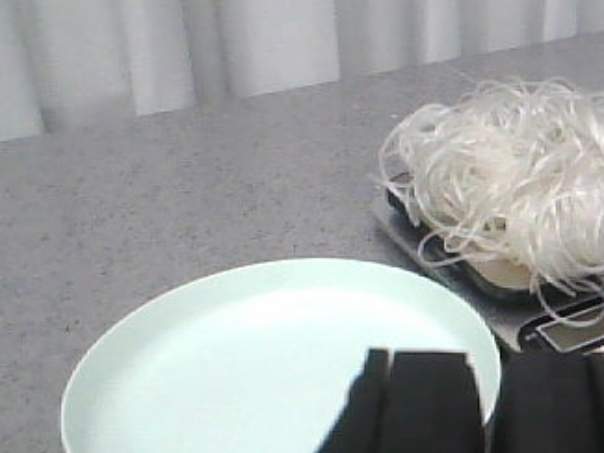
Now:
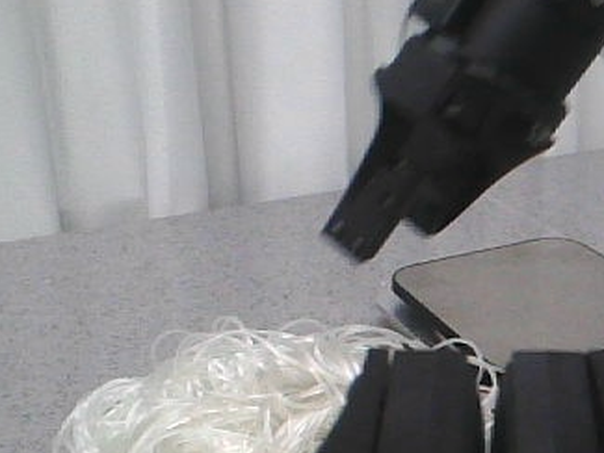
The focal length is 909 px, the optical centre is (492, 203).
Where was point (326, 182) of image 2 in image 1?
[316, 74]
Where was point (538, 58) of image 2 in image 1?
moved
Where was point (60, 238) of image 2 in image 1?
[45, 139]
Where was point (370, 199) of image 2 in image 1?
moved
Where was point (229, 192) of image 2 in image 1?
[217, 85]
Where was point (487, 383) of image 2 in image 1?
[486, 300]
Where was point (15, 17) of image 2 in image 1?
out of view
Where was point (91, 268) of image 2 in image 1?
[79, 171]
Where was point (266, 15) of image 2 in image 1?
out of view
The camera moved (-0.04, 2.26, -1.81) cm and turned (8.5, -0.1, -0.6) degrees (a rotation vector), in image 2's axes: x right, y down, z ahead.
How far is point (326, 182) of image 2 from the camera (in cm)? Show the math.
Match in image 1: (316, 74)
Lens distortion: small
With the camera's turn undone = (316, 74) rotated by (-8.5, 0.1, 0.6) degrees = (320, 208)
Disparity in y = 208 - 182 = 26 px
Pixels from centre = 208 - 203 = 5 px
Depth = (focal length × move down - pixels from centre × move ahead) / disparity = (909 × 2.26 - 5 × (-1.81)) / 26 = (2054.34 - (-9.05)) / 26 = 2063.39 / 26 = 79.4 cm
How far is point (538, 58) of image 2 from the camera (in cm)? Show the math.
Match in image 1: it moved, so can't triangulate
Estimated depth ≈ 34.4 cm
